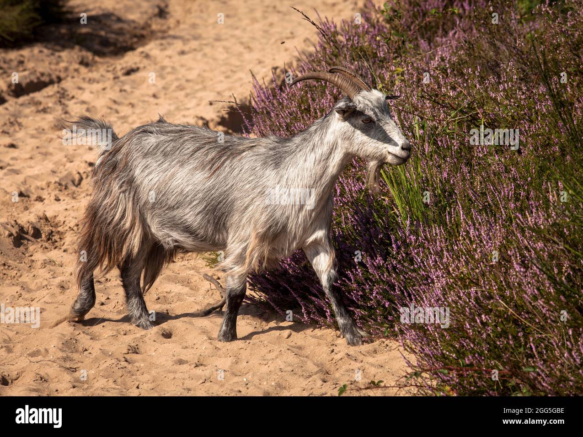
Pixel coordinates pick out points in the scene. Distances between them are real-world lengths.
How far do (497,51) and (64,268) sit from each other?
15.4 ft

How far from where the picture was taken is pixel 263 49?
10.1m

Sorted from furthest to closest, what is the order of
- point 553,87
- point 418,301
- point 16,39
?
1. point 16,39
2. point 553,87
3. point 418,301

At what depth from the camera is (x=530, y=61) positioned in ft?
19.8

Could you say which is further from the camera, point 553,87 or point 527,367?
point 553,87

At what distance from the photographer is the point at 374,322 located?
4634mm

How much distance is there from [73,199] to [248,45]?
455 centimetres

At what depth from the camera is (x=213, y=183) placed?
4.70 meters

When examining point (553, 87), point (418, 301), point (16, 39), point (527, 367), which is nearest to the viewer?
point (527, 367)

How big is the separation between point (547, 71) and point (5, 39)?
8.41 meters

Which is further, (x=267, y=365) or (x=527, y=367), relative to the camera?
(x=267, y=365)

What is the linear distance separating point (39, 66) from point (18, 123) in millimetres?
1608

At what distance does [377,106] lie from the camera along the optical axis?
426 cm

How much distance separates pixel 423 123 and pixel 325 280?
1.62m

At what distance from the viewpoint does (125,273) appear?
17.0 feet

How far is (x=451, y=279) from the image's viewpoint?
4.06 meters

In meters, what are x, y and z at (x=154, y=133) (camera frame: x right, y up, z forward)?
(-1.05, 0.66, 5.03)

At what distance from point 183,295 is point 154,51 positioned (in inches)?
243

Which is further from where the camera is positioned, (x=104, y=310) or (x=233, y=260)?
(x=104, y=310)

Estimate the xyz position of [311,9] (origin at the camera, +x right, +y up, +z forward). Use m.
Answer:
(0.35, 3.75, 11.75)

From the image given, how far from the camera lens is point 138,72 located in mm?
10033

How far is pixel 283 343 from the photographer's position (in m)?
4.70

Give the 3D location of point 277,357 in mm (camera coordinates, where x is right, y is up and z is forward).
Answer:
(-93, -947, 4445)
